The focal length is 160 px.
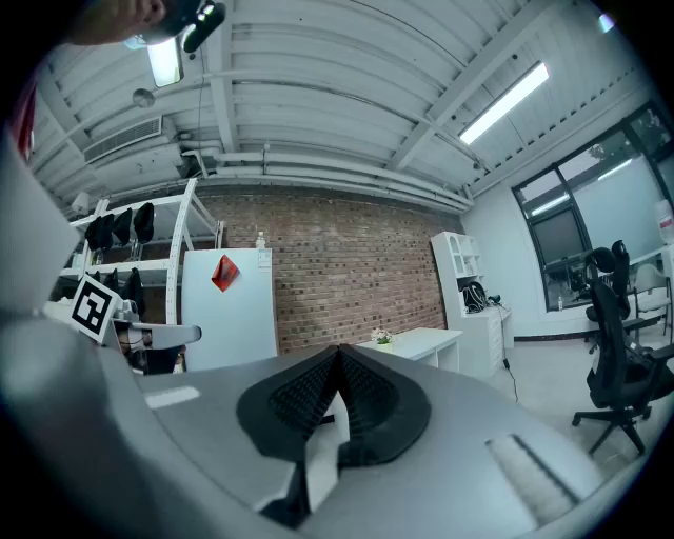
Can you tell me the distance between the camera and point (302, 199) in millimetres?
1688

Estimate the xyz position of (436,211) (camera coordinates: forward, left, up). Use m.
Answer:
(2.389, -1.676, 0.973)

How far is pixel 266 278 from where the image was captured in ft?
2.663

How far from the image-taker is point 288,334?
4.331 feet

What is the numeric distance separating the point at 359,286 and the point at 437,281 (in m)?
1.213

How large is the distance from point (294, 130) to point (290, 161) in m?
0.433

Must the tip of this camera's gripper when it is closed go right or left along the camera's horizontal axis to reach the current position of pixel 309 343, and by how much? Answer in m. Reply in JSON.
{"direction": "left", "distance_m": 0.260}

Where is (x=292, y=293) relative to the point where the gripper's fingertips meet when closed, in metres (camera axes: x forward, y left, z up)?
(1.313, 0.418, -0.180)

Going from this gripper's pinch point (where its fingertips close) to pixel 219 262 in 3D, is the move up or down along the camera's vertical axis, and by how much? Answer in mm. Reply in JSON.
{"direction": "up", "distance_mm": 81}

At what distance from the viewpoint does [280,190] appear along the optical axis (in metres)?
1.639

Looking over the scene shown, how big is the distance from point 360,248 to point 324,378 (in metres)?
1.699

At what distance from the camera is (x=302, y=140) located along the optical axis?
4.771 feet

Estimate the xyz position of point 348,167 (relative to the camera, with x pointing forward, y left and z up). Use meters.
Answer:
(1.471, -0.098, 1.024)

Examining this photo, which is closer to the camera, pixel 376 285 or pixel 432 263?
pixel 376 285

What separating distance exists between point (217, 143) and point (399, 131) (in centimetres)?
190.9

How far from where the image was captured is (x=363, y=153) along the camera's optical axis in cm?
170.3

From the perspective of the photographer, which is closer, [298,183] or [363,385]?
[363,385]

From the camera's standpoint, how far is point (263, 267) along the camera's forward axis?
819 millimetres

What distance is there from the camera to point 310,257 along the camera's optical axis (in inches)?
61.07

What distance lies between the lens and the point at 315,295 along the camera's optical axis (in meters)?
1.478

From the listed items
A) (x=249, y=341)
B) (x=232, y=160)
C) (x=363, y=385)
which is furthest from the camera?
(x=232, y=160)

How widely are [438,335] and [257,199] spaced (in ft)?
7.485

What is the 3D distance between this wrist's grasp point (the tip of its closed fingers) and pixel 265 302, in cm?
78.0

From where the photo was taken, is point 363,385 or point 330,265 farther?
point 330,265

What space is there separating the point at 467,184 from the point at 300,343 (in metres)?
3.522

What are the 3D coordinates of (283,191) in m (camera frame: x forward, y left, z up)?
(1.646, 0.618, 0.869)

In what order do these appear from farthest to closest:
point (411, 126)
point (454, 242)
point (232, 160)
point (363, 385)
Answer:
point (454, 242) > point (411, 126) > point (232, 160) > point (363, 385)
